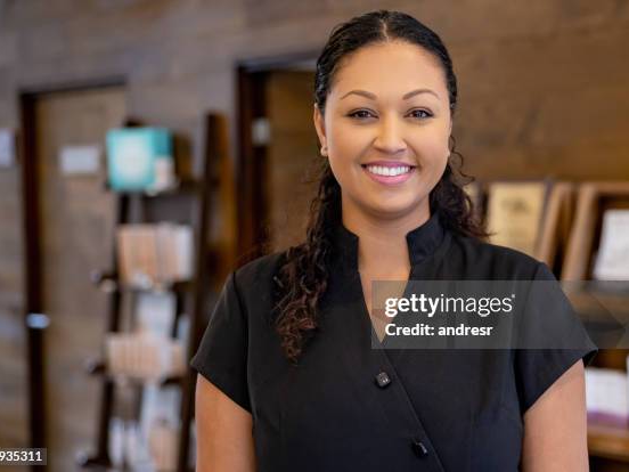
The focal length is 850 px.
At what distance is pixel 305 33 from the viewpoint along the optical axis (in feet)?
11.1

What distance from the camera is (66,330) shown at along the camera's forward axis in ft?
14.8

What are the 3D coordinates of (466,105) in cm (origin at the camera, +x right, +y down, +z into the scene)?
(53, -45, 294)

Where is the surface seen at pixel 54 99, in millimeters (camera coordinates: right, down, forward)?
(-1382, -723, 4487)

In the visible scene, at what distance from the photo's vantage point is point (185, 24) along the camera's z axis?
12.4 ft

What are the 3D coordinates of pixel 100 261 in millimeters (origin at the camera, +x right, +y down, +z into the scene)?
(-1086, 130, 4297)

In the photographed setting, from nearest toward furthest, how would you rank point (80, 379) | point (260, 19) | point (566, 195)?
point (566, 195), point (260, 19), point (80, 379)

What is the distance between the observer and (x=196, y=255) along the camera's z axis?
3.58 m

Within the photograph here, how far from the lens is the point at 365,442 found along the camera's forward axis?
1092 millimetres

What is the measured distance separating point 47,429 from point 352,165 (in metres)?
4.03

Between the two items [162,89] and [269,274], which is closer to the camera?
[269,274]

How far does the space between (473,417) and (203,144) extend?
8.82ft

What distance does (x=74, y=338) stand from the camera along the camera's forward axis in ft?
14.6

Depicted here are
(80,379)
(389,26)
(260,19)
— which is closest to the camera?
(389,26)

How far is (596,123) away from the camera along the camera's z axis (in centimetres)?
263

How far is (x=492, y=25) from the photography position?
283cm

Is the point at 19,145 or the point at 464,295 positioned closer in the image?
the point at 464,295

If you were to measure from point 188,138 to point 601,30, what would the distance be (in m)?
1.89

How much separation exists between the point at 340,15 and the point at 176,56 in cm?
93

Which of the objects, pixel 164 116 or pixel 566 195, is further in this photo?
pixel 164 116

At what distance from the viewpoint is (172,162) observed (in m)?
3.82

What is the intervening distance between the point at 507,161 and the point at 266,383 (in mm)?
1913

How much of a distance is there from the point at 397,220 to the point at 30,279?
12.5 feet
